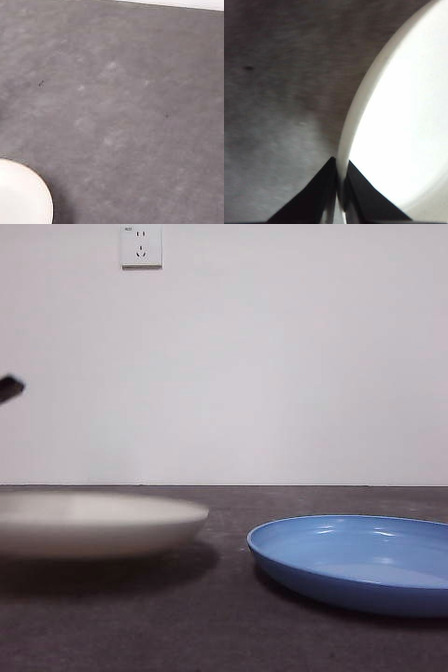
Along the viewing direction, how far away is the spot at pixel (132, 143)? In centimetres, please.
=> About 58.9 cm
Along the viewing direction, how far away is the spot at pixel (75, 147)? In centimetres, please.
=> About 59.9 cm
Along the viewing direction, how far away is the spot at pixel (22, 110)? In centimetres, please.
=> About 68.1 cm
